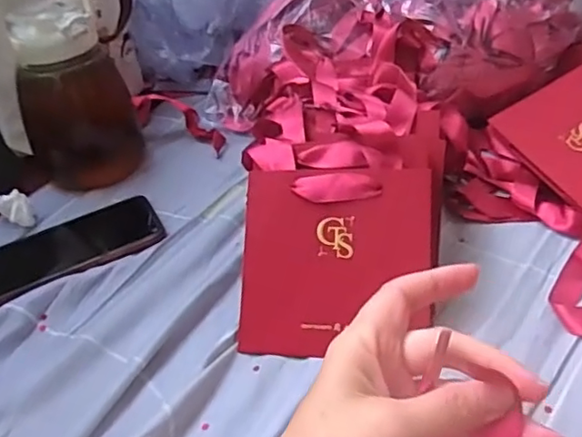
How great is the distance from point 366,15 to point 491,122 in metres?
0.176

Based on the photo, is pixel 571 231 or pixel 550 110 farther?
pixel 550 110

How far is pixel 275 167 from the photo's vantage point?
0.467m

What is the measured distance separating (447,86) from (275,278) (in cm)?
28.5

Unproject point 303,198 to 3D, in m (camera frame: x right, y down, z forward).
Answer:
(0.009, -0.016, 0.450)

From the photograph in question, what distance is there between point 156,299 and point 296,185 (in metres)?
0.156

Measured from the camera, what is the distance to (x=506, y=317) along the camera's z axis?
0.443m

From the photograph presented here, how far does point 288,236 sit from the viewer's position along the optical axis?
17.60 inches

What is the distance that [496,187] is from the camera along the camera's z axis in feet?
1.871

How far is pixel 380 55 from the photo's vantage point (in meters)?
0.593

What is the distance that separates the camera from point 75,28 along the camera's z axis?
0.544m

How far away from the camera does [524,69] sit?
582 millimetres

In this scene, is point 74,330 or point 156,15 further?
point 156,15

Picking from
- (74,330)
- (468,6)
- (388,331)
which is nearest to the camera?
(388,331)

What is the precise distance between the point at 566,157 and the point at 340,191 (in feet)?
0.770

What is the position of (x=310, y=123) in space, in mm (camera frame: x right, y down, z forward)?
(18, -86, 534)

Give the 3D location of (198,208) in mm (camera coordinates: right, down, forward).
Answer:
(-92, -10, 588)

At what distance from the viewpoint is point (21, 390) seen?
432 mm

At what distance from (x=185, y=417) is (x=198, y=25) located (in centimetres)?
51.2

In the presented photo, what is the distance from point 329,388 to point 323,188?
0.695ft

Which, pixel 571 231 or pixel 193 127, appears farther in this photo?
pixel 193 127

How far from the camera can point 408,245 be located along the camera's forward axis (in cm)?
43.4

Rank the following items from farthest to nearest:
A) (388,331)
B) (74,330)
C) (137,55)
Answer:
(137,55)
(74,330)
(388,331)
